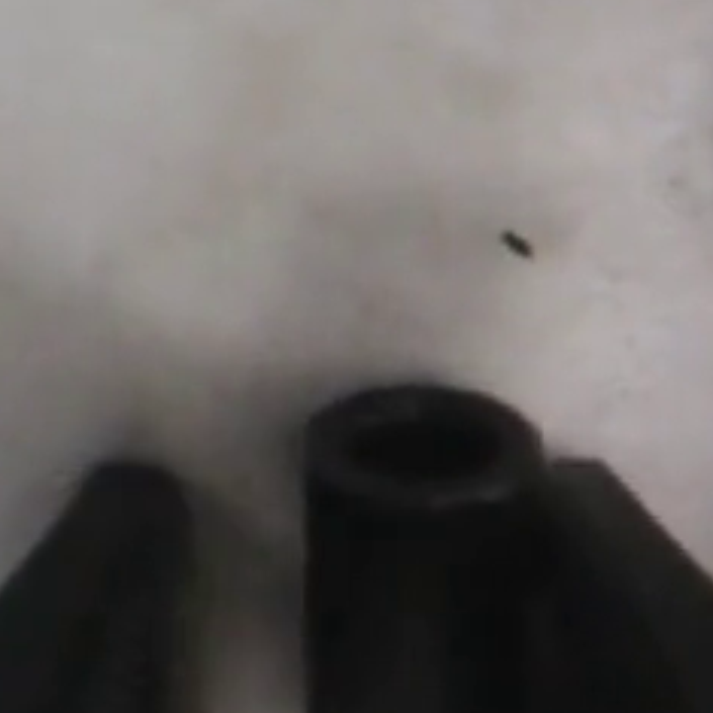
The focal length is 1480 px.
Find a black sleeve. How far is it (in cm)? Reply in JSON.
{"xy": [417, 662], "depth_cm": 10.6}
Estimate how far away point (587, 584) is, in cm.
9.7
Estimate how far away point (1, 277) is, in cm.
10.9
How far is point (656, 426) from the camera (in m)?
0.120
